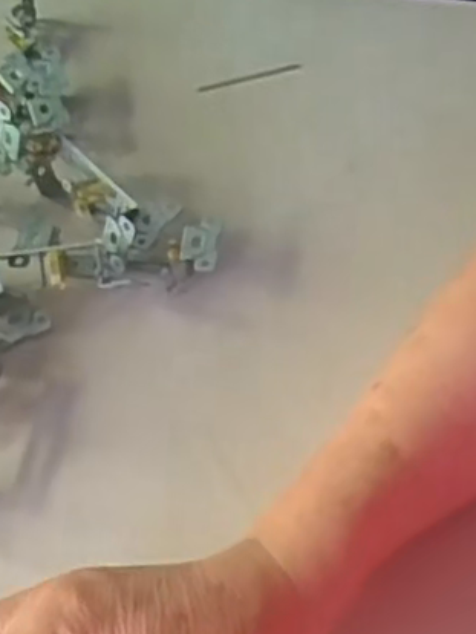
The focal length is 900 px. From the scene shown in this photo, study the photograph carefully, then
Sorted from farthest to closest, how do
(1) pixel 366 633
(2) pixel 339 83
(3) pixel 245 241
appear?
1. (2) pixel 339 83
2. (3) pixel 245 241
3. (1) pixel 366 633

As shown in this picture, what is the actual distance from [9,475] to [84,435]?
0.127ft

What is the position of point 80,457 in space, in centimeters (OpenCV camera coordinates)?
(-7.4, 6.7, 43.2)

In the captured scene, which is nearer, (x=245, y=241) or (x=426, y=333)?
(x=426, y=333)

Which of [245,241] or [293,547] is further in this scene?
[245,241]

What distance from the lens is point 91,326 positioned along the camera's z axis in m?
0.464

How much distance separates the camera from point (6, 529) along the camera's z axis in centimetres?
41.4

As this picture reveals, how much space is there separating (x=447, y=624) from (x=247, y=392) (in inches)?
5.78

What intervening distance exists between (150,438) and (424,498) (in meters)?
0.151

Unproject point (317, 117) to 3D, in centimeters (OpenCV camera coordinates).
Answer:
(4.6, -11.2, 52.1)

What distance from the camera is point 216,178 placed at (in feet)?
1.664

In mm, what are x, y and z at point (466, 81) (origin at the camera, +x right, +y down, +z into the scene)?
(133, -136, 530)

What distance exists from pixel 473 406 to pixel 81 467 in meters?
0.191

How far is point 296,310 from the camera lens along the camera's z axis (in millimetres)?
458

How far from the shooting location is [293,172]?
506mm

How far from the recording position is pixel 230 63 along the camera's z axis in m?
0.553

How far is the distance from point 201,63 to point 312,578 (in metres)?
0.347

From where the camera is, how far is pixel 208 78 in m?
0.549

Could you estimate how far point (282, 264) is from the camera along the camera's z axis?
477 mm

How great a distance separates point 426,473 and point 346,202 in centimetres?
20.4

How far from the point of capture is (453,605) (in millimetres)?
358

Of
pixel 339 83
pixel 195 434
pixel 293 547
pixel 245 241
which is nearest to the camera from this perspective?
pixel 293 547

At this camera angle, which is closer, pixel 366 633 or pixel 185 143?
pixel 366 633
